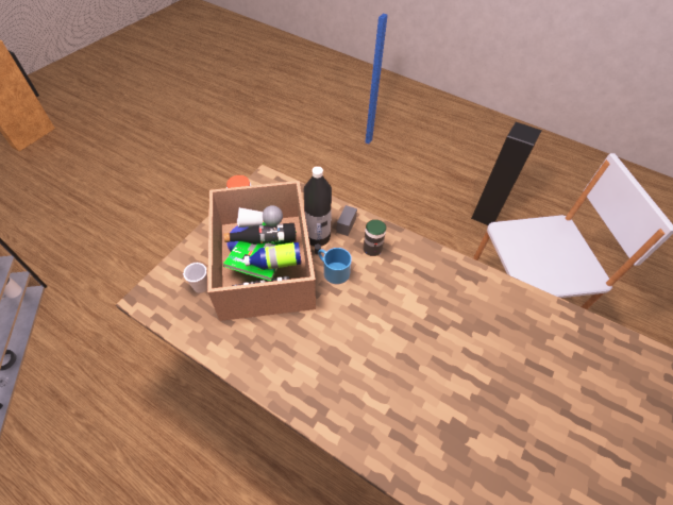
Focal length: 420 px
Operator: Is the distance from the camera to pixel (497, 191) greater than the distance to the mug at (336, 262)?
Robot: yes
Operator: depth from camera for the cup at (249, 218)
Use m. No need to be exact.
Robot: 1.3 meters from the camera.
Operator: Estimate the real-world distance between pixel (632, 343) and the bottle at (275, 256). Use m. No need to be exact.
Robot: It's about 1.1 meters.
